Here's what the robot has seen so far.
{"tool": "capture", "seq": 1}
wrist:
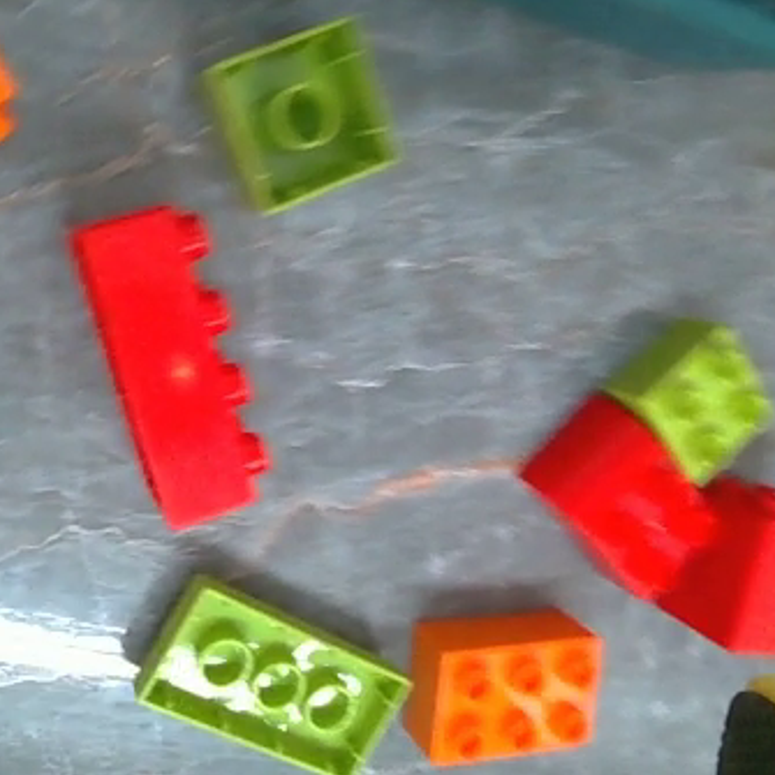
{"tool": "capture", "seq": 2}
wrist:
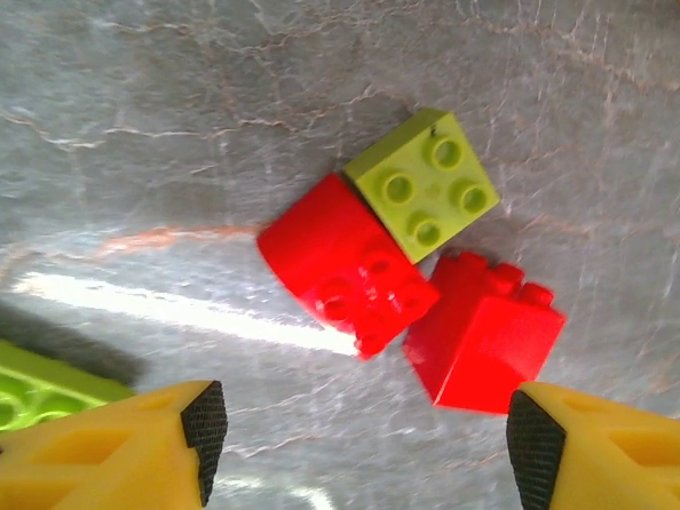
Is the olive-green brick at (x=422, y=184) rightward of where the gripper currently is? Yes
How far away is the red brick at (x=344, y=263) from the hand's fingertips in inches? 1.7 inches
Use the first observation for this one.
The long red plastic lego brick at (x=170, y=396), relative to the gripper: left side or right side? Left
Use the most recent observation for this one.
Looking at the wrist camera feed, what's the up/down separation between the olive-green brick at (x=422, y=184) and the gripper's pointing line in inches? Up by 1.2 inches
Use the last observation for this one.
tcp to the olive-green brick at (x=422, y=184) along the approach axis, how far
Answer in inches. 1.9 inches
